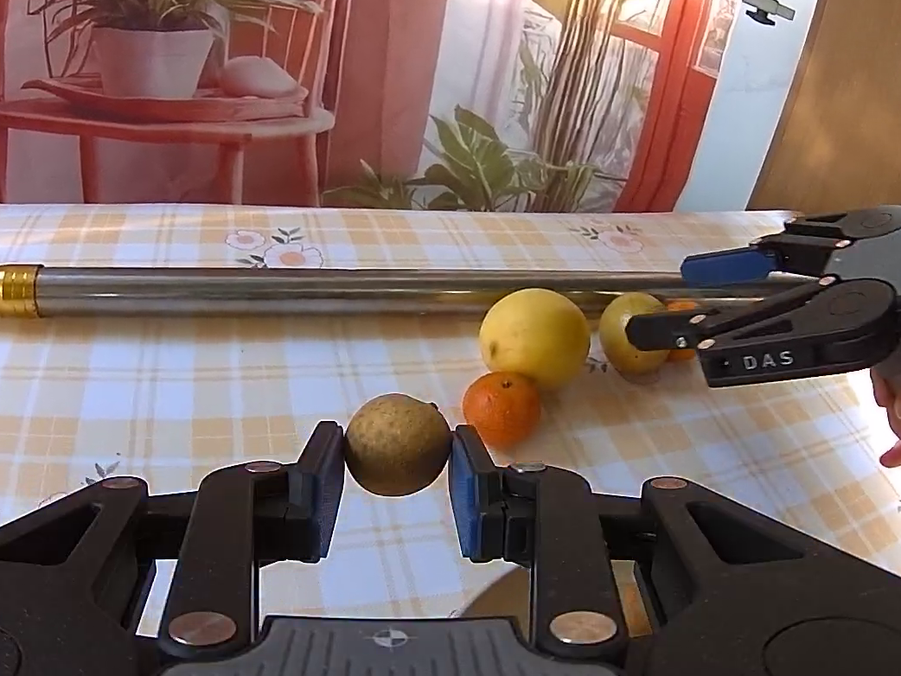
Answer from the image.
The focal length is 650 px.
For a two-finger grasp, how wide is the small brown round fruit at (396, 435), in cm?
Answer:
2.2 centimetres
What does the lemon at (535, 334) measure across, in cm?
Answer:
5.9 centimetres
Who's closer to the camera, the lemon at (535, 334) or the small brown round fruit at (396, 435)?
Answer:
the small brown round fruit
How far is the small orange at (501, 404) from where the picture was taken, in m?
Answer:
0.297 metres
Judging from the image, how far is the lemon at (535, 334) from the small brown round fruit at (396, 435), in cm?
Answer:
20.0 centimetres
